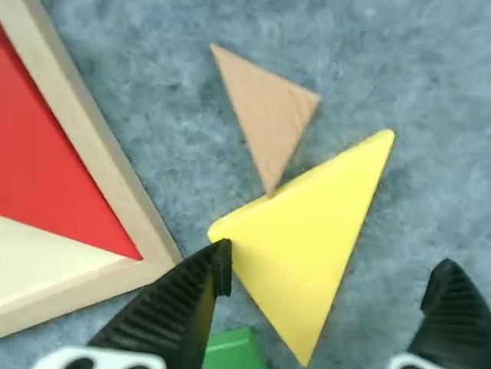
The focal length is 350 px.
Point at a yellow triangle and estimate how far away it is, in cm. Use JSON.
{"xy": [294, 238], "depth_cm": 11.5}
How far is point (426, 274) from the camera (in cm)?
12.6
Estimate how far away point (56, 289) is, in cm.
13.2
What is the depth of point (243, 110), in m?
0.10
